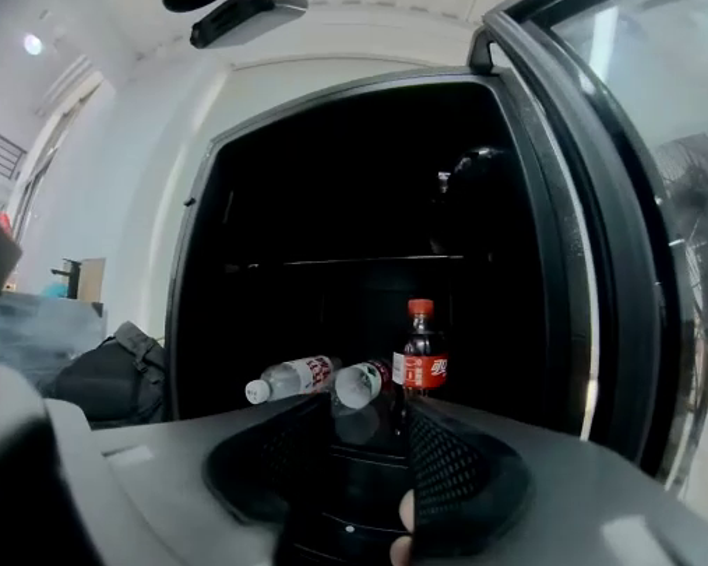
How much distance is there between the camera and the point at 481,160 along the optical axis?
15.5 centimetres

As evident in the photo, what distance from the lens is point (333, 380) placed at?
0.362 meters

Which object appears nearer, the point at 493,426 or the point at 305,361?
the point at 493,426

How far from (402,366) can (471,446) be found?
15.8 centimetres

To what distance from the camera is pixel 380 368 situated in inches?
13.11

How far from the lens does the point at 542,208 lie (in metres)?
0.098

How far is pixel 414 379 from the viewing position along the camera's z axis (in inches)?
7.52

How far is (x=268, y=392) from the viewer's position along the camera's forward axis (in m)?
0.244

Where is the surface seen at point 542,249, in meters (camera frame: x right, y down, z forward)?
(0.108, -0.021, 0.095)

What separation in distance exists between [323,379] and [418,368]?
0.206m

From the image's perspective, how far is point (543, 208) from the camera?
0.320 ft

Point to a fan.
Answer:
[694, 208]

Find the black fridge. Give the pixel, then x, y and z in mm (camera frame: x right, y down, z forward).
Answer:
(194,236), at (-180, -53, 208)

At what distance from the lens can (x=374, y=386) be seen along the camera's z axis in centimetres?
29.3

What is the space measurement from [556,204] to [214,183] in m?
0.335

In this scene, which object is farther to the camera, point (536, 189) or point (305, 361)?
point (305, 361)

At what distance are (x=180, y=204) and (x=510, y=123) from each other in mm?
1274

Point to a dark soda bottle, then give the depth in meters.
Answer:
(423, 348), 0.199 meters

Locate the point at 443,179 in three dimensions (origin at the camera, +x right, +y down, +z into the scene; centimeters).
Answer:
(8.8, -10.5, 19.0)
